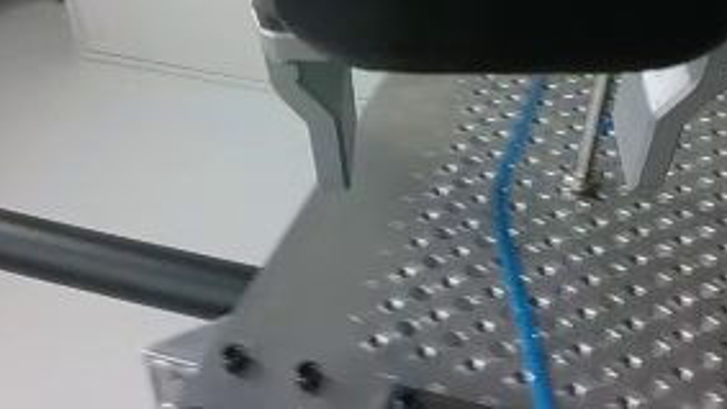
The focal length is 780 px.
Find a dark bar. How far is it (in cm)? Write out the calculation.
Location: (140, 273)
Edges: (52, 281), (65, 226)
Apparent span = sqrt((65 - 52)**2 + (281 - 226)**2) = 57 px
True span ~ 2.8 cm
Distance = focal length * true span / apparent span = 780 * 2.8 / 57 = 38.3 cm
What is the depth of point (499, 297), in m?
0.341
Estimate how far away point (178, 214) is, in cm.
137.8
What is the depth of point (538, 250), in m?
0.366
